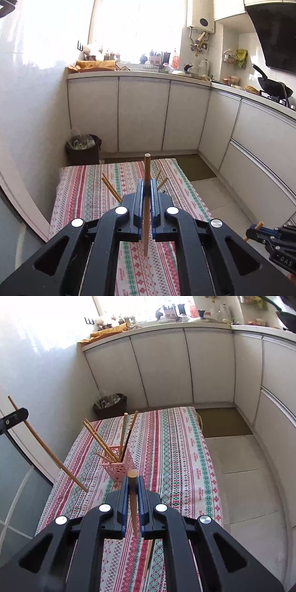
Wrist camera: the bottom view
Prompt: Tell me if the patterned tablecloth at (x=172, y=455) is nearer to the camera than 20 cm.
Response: no

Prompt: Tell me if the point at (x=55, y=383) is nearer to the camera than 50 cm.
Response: no

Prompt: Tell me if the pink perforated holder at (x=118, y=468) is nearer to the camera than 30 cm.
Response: no

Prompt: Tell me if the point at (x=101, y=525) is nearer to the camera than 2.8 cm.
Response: no

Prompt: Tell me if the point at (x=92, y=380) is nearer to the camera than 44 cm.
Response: no

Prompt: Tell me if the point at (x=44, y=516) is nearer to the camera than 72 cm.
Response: yes

